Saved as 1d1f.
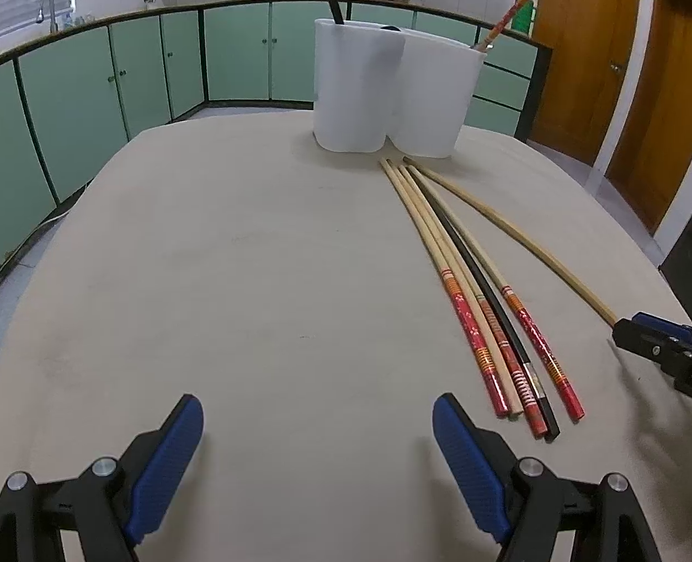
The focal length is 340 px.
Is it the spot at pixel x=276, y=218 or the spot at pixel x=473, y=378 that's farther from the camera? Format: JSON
{"value": "spot at pixel x=276, y=218"}
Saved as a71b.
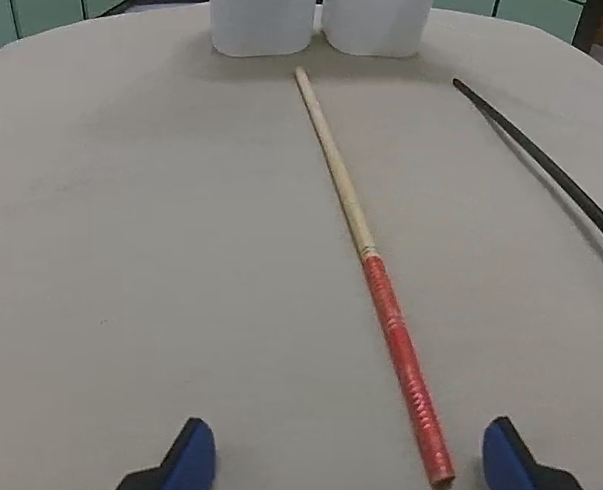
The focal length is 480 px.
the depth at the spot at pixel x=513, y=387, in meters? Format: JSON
{"value_m": 0.134}
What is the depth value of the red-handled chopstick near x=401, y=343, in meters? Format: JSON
{"value_m": 0.140}
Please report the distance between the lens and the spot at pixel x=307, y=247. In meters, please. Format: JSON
{"value_m": 0.174}
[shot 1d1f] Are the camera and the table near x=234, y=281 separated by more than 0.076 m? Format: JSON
{"value": true}
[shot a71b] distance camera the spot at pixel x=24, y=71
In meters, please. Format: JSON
{"value_m": 0.304}
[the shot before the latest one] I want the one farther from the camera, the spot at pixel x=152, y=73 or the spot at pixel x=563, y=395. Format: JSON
{"value": "spot at pixel x=152, y=73"}
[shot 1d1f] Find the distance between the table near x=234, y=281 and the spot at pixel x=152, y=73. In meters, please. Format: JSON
{"value_m": 1.837}
